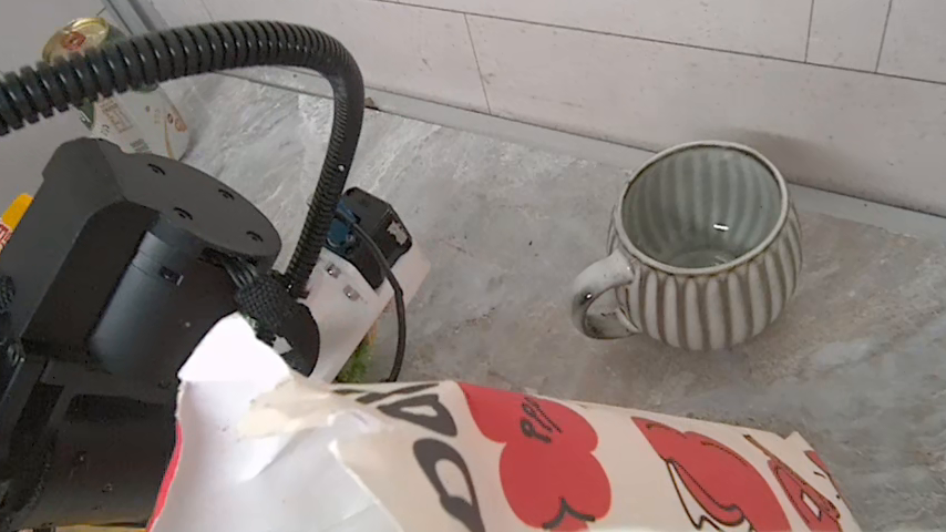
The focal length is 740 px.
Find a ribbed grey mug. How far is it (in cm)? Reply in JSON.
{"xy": [696, 274], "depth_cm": 36.5}
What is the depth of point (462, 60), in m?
0.581
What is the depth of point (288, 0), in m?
0.638
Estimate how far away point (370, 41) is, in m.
0.624
